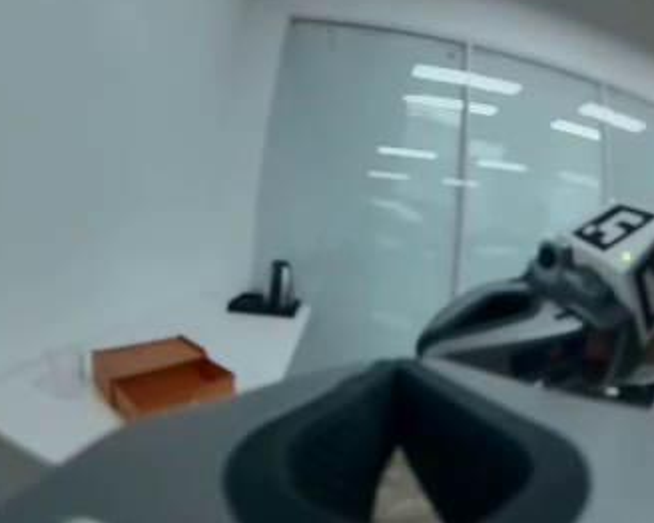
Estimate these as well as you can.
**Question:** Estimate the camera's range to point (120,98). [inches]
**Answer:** ~32.1 in

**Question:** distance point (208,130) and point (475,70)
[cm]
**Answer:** ~153.8 cm

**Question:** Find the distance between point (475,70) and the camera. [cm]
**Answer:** ~140.7 cm

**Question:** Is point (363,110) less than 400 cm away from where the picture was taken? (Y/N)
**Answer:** Y

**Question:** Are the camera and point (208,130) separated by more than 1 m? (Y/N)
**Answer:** Y

